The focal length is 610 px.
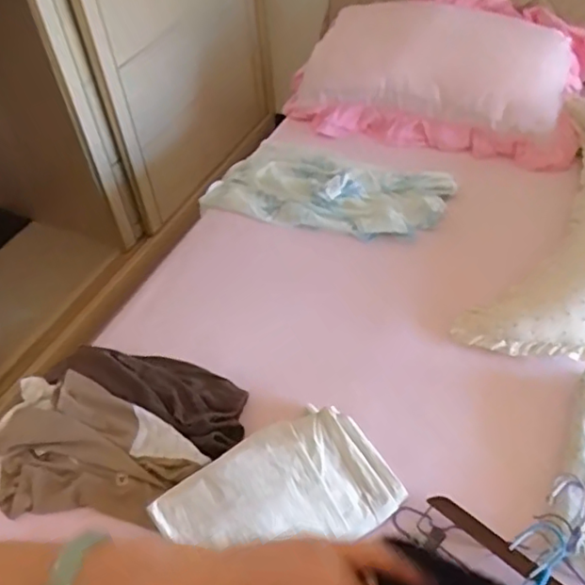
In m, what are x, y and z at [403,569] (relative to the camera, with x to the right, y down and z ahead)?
(0.059, 0.148, 0.324)

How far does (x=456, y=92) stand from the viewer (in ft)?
4.940

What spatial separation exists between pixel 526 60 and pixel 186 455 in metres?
1.210

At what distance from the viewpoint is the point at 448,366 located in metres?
1.168

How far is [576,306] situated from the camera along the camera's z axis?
3.417ft

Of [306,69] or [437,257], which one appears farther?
[306,69]

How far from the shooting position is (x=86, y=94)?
1.669 m

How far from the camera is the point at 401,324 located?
4.008 feet

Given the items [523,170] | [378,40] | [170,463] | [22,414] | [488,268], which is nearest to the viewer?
[170,463]

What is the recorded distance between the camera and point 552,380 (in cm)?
106.9

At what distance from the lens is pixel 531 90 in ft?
4.822

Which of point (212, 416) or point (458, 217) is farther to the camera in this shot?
point (458, 217)

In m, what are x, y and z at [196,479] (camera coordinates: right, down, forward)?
(-0.143, 0.278, 0.895)

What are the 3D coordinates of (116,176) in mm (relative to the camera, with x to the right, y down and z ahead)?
(-530, -347, 1831)

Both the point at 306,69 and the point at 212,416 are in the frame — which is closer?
the point at 212,416

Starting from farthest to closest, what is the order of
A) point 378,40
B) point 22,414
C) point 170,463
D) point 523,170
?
point 378,40, point 523,170, point 22,414, point 170,463

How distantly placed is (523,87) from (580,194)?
32.0 cm

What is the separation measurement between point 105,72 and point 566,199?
48.40 inches

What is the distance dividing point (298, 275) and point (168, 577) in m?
1.019

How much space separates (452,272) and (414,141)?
1.494 ft

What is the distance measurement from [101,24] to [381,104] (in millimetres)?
779

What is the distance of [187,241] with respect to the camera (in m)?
1.379

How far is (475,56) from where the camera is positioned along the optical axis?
59.80 inches
